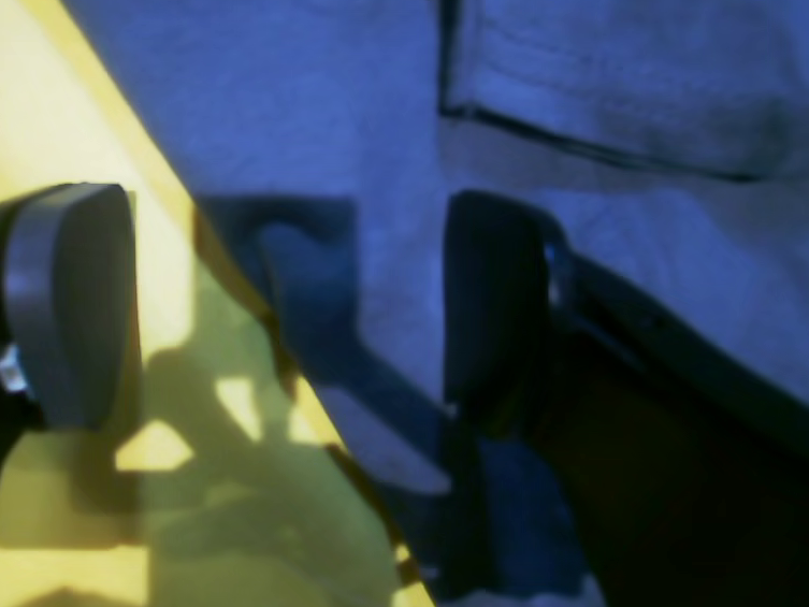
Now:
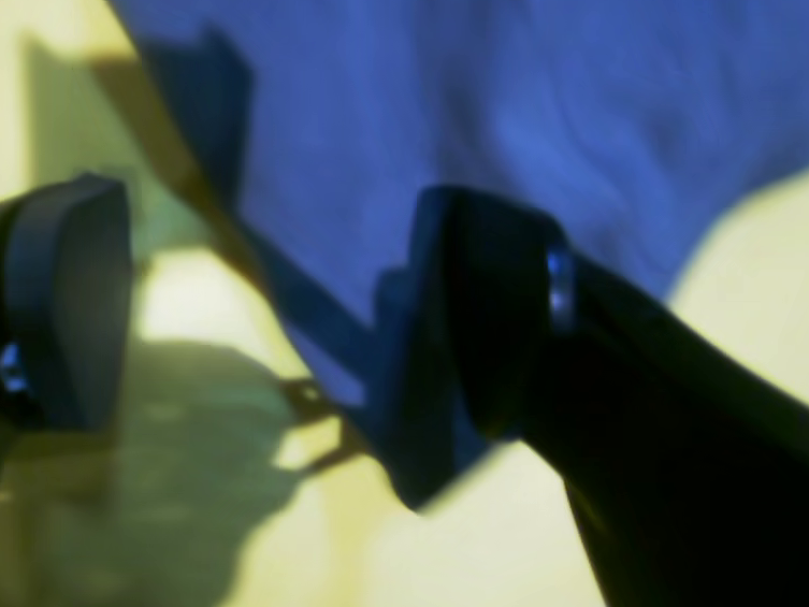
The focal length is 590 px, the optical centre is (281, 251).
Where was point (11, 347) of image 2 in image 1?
on the gripper
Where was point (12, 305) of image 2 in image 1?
on the gripper
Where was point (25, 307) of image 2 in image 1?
on the gripper
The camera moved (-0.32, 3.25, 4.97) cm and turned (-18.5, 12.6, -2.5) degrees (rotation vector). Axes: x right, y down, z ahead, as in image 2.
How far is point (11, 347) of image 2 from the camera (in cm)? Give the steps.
Same point in image 1: it moves with the camera, so can't triangulate
Estimated depth ≈ 7.6 cm
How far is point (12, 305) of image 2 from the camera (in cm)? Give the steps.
Same point in image 1: it moves with the camera, so can't triangulate
Estimated depth ≈ 7.4 cm
